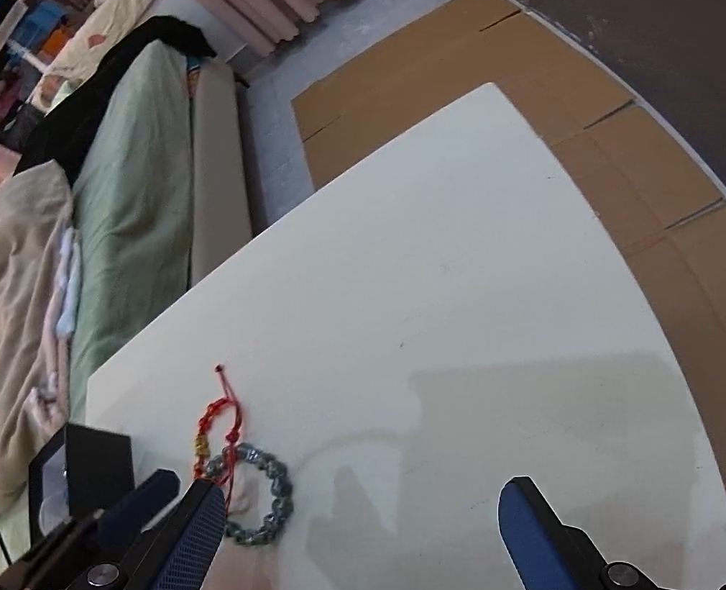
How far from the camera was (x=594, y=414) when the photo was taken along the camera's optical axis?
5.53 inches

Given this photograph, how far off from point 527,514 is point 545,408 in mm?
70

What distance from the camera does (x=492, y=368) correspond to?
0.172 m

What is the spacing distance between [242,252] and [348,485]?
0.180 m

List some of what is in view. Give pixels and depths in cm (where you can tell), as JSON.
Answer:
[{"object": "box", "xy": [94, 457], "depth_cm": 26.4}, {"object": "bracelets", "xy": [256, 493]}]

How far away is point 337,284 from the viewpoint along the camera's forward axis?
238 millimetres

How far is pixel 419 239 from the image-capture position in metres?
0.217

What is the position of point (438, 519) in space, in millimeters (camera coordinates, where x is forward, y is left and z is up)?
(159, -31, -89)

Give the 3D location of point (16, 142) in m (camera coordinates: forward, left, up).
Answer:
(1.376, 1.447, 0.730)

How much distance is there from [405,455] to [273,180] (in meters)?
1.047

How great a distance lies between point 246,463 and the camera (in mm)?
226

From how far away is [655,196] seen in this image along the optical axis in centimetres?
57.2

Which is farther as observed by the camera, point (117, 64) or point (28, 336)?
point (117, 64)

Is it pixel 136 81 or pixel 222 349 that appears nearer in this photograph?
pixel 222 349

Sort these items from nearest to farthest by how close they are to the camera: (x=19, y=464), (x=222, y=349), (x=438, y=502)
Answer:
(x=438, y=502), (x=222, y=349), (x=19, y=464)

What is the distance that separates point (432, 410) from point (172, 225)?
0.626 m

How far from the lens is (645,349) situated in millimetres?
137

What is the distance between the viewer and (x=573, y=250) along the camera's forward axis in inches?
6.63
